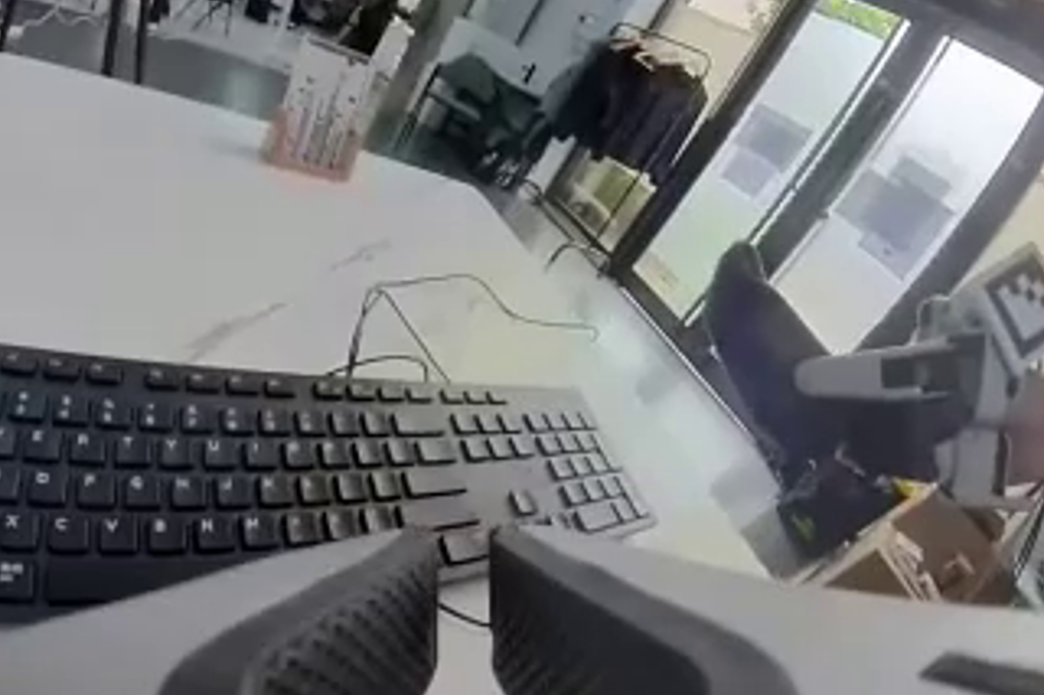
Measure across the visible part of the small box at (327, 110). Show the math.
Real span ≈ 9.7 cm
Opposite edges: (284, 96), (367, 124)
Span in the image = √((367 − 284)² + (124 − 96)²) = 88 px
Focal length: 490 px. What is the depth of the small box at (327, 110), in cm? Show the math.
Distance from the camera = focal length × real span / span in the image = 490 × 9.7 / 88 = 54.0 cm
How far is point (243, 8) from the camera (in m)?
5.185
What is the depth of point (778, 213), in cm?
245.8
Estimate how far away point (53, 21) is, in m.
2.445
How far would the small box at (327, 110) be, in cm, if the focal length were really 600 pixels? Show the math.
Distance from the camera = focal length × real span / span in the image = 600 × 9.7 / 88 = 66.1 cm
